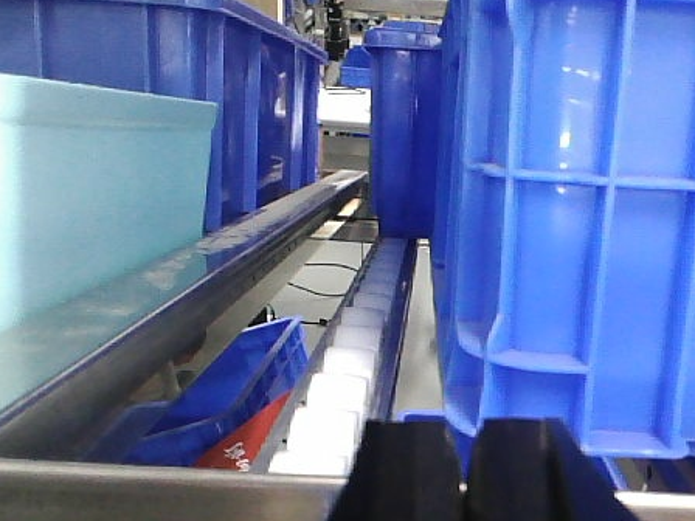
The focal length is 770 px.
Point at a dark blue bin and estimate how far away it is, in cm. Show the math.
Pixel: (405, 56)
Edge pixels: (402, 31), (402, 236)
Span in pixels = 236 - 31 = 205 px
True span ≈ 16.8 cm
Distance from the camera = focal length × true span / span in pixels = 770 × 16.8 / 205 = 63.1 cm
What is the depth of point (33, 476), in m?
0.186
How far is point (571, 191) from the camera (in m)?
0.232
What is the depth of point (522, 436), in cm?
10.7
